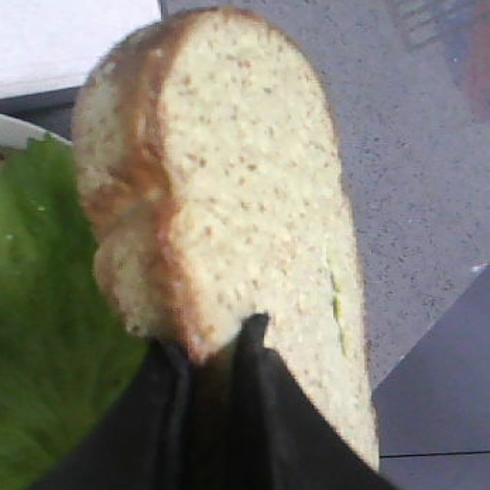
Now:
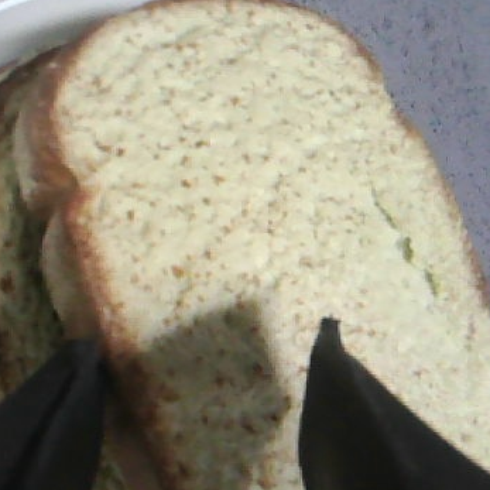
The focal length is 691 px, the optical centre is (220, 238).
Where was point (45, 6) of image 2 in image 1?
out of view
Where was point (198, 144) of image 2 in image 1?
moved
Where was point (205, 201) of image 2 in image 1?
moved
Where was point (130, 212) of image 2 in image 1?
moved
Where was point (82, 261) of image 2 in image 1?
moved
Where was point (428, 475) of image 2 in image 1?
on the gripper
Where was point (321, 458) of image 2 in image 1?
on the gripper
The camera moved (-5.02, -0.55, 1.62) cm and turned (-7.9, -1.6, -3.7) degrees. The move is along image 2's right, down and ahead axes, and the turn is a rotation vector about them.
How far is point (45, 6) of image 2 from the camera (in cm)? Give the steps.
In image 1: out of view, so can't triangulate
Depth by eye ≈ 16.5 cm
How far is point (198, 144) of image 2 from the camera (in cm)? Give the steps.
In image 1: it moved, so can't triangulate
Depth by eye ≈ 14.8 cm
